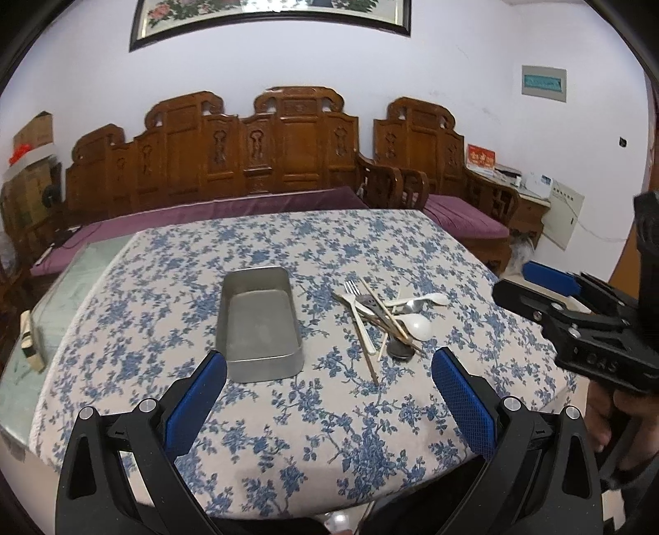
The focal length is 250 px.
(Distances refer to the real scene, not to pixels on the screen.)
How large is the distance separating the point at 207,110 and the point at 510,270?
2279 mm

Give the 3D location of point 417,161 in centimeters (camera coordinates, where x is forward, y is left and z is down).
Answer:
(146.1, -57.6, -77.8)

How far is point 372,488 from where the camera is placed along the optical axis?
21.5cm

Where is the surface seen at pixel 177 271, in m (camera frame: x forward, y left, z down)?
(0.536, 0.368, -0.021)

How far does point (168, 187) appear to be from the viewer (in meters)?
1.216

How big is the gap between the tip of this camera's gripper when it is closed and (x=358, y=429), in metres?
0.220

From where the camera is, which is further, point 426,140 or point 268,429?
point 426,140

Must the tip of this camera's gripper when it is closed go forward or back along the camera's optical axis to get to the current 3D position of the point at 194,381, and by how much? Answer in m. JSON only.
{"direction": "back", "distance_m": 0.047}

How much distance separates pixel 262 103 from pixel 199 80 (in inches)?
17.55

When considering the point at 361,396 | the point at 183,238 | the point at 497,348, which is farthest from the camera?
the point at 183,238

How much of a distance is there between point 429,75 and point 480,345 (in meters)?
1.740

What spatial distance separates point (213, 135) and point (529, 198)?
6.550 ft

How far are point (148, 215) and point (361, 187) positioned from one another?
4.015 ft

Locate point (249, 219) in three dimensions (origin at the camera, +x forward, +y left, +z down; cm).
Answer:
(78.3, 25.9, -19.9)

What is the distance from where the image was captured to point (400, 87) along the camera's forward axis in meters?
1.226

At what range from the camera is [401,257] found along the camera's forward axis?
631mm

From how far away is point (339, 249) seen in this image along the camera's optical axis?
2.109ft

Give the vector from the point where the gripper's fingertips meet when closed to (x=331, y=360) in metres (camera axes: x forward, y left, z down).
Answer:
(0.242, -0.004, 0.087)

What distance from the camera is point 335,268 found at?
571 mm

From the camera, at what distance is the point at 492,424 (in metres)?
0.060

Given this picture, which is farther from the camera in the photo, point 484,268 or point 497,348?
point 484,268

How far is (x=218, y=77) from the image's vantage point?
101.4 cm

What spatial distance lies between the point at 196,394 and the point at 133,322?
46.1 centimetres

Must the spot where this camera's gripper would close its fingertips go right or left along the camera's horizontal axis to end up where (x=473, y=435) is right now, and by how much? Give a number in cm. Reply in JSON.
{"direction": "right", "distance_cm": 5.2}

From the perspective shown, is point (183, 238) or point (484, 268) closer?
point (484, 268)

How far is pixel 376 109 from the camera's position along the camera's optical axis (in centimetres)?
129.9

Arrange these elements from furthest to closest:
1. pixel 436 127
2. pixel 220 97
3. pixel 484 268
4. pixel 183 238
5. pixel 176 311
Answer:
pixel 436 127, pixel 220 97, pixel 183 238, pixel 484 268, pixel 176 311
